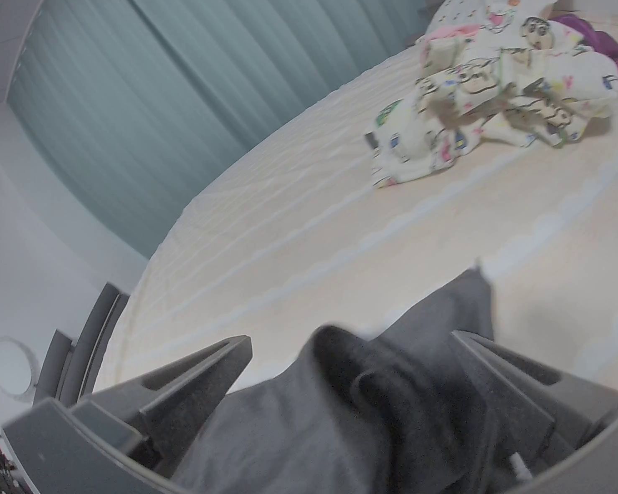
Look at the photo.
Can you tell how far point column 174, row 102 is from the camera? Give it in inches. Digits only.
Answer:
45.8
Can you tell how far point column 512, row 255 is from the camera? Give it in inches. Digits only.
Answer:
3.8
Can you tell how far point column 227, row 125 is from the camera? Give it in inches. Digits only.
Answer:
50.9
Can you tell how far point column 442, row 261 is from the camera? Give it in inches. Digits only.
Answer:
5.1
Can you tell how far point column 505, row 114 is from the camera? Give it in inches. Digits only.
Answer:
5.0
Can you tell how far point column 262, row 204 is from the camera? Give it in inches. Digits only.
Answer:
16.0
What's the 3D distance point column 442, row 261 to point column 512, row 255? Give it in inches. Digits only.
Answer:
1.8
Along the viewing direction, how far away is point column 383, row 258? Give it in inches. Digits only.
Answer:
6.5
